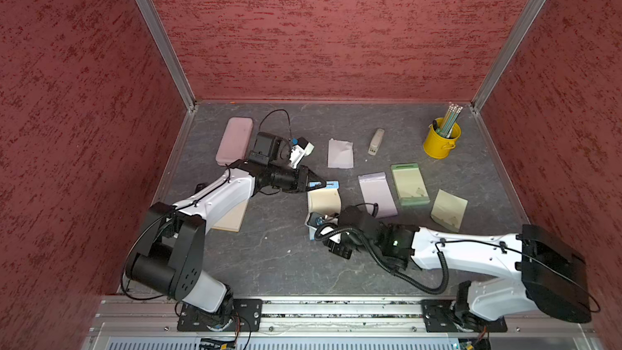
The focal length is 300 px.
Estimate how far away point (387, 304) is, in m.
0.785
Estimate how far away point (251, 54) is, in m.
1.085
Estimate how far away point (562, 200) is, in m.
0.843
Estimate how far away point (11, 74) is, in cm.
54.5
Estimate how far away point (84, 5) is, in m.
0.712
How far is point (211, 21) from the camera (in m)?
0.990
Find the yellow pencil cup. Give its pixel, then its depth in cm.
(436, 146), 101.8 cm
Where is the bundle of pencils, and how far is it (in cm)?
(452, 111), 97.9 cm
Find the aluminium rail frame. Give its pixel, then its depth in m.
(293, 340), 0.731 m
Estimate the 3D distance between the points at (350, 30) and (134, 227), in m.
0.922
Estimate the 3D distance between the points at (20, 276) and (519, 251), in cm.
87.8
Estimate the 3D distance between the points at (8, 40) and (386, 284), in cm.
97.3
